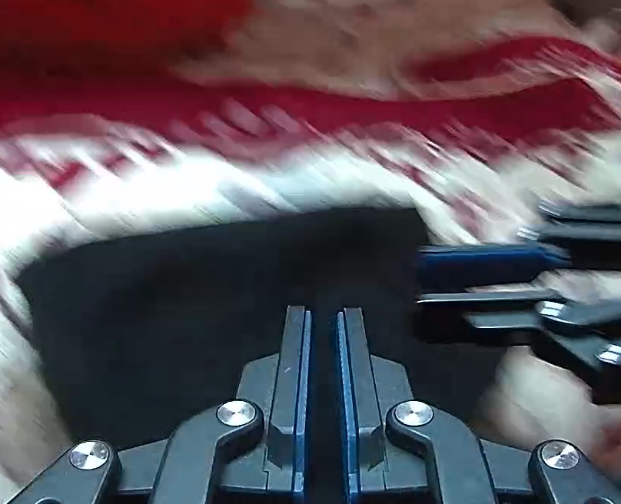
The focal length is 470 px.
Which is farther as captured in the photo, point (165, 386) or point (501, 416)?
point (501, 416)

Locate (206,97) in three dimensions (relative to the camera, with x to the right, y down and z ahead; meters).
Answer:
(-0.085, -0.123, 0.362)

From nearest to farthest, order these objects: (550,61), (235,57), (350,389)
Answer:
(350,389) < (235,57) < (550,61)

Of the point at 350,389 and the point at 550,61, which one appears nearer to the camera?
the point at 350,389

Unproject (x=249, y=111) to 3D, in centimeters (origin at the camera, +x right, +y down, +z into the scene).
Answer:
(-4.9, -11.0, 36.3)

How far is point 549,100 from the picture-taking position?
0.57m

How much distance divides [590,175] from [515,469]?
1.833 feet

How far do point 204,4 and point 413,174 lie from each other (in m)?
0.25

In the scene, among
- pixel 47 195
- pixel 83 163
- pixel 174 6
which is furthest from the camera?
pixel 174 6

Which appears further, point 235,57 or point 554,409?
point 235,57

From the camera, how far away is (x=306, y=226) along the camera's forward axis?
0.710ft

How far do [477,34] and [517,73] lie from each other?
13.9 cm

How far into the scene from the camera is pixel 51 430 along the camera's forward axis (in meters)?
0.16

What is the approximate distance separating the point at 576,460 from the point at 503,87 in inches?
24.54

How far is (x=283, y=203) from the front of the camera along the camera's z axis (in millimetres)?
299

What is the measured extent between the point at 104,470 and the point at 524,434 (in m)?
0.26

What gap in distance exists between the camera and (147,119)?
311 millimetres

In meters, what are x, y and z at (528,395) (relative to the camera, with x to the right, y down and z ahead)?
(0.141, 0.096, 0.277)

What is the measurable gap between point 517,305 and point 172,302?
0.404 ft

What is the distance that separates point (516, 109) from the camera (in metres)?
0.57

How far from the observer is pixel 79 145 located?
0.26 m

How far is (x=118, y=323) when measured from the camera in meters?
0.17

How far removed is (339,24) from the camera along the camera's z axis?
56.3 centimetres
